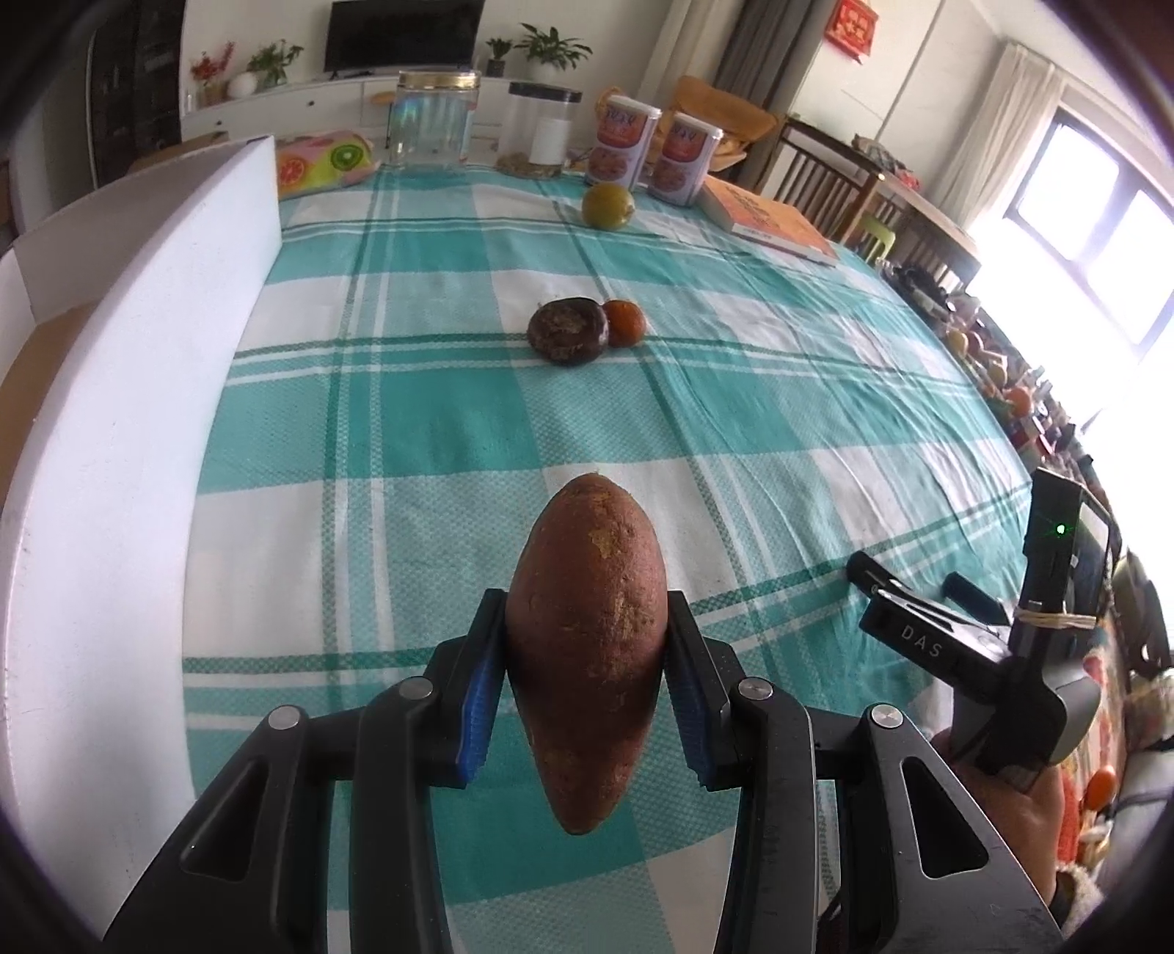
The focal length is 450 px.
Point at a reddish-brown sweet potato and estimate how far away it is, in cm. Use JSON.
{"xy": [587, 660], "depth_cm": 9.2}
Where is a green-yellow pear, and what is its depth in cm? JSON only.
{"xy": [608, 205], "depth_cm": 35.2}
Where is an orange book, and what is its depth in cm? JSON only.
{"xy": [771, 219], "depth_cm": 49.8}
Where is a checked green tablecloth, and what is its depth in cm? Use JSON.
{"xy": [412, 410], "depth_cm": 21.0}
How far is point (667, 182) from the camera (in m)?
0.461
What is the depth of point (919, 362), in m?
0.439
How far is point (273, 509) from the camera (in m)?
0.162
